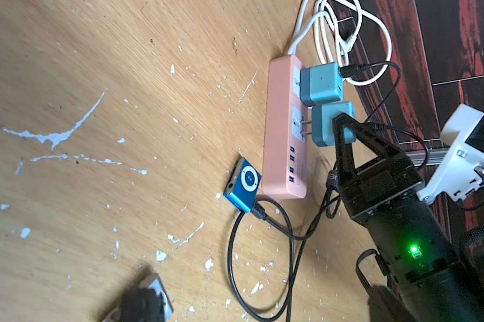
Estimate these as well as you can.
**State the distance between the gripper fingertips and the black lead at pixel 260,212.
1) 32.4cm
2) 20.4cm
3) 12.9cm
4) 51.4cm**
2)

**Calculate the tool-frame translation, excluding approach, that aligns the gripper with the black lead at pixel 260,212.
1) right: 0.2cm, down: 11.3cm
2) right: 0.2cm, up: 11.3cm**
1)

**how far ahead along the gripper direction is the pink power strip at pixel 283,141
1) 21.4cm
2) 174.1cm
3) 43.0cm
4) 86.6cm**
1)

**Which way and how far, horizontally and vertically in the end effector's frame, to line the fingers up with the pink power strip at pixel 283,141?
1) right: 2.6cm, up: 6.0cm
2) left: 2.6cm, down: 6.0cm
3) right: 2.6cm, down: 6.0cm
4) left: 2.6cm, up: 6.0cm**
3)

